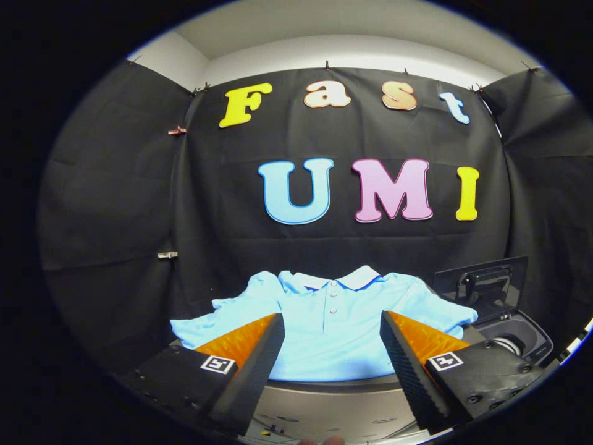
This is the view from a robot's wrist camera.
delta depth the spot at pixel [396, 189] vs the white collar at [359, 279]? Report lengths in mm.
448 millimeters
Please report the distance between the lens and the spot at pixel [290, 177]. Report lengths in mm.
856 millimeters
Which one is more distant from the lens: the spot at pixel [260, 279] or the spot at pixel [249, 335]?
The spot at pixel [260, 279]
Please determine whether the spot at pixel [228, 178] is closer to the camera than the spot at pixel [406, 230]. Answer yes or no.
No
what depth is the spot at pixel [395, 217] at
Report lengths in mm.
789 millimeters
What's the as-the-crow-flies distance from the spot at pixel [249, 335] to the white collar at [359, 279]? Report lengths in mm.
271 millimeters
